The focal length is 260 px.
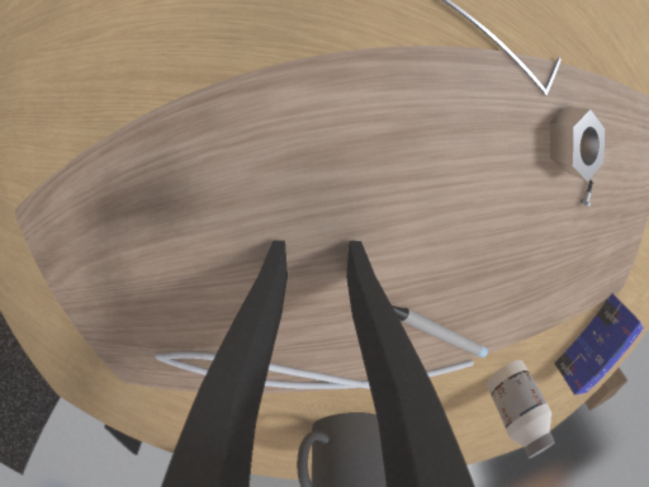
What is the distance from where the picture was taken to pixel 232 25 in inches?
3.46

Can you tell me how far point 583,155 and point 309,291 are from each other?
201 millimetres

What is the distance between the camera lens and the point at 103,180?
11.7cm

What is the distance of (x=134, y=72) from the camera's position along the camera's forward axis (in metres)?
0.093

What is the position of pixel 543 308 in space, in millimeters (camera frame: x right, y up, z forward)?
(196, -59, 173)

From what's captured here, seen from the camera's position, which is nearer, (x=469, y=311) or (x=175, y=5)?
(x=175, y=5)

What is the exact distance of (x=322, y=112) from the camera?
108mm

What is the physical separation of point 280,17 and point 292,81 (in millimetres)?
35

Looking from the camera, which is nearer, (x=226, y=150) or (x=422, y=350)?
(x=226, y=150)

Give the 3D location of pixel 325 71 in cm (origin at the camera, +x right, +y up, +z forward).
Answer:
(0.0, 7.6, 9.9)

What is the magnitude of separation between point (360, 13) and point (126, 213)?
0.168 meters

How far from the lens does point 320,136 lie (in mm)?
114

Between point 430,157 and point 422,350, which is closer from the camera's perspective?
point 430,157

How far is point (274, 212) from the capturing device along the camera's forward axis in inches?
5.14

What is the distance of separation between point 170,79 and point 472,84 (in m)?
0.151

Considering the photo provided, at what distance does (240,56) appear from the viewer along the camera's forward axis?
9.6cm

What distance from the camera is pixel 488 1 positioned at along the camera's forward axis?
76 mm

